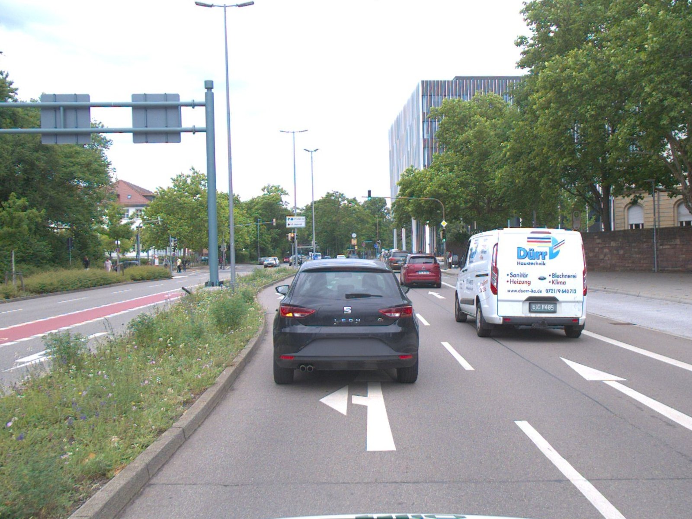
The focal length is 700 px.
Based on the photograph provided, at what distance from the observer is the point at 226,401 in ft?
24.4

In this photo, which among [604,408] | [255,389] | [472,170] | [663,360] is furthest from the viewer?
[472,170]

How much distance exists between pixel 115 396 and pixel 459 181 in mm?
56896

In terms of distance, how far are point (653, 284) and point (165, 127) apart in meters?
19.3

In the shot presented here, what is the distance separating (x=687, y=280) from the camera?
89.5 ft

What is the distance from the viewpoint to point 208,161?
86.4 ft

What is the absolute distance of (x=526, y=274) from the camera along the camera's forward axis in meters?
11.9

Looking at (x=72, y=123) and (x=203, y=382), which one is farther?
(x=72, y=123)

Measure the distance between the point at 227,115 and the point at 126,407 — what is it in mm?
26110

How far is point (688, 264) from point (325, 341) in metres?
29.8

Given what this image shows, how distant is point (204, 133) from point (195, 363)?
18.9 meters

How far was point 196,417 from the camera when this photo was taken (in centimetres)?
631

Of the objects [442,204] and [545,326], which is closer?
[545,326]

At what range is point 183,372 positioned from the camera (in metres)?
8.73

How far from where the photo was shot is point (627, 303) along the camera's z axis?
2121cm

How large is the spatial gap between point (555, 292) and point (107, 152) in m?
61.5

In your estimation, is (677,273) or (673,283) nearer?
(673,283)

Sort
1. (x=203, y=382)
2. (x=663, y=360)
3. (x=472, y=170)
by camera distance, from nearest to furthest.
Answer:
1. (x=203, y=382)
2. (x=663, y=360)
3. (x=472, y=170)

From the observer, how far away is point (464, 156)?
6805 centimetres

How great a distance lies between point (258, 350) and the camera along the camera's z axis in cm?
1132

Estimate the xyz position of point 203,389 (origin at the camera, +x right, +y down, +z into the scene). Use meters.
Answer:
(-1.50, 1.31, 7.46)

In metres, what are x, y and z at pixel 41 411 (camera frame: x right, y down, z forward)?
(-2.82, 1.34, 6.60)

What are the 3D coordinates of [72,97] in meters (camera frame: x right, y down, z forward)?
(-10.19, -5.74, 26.40)
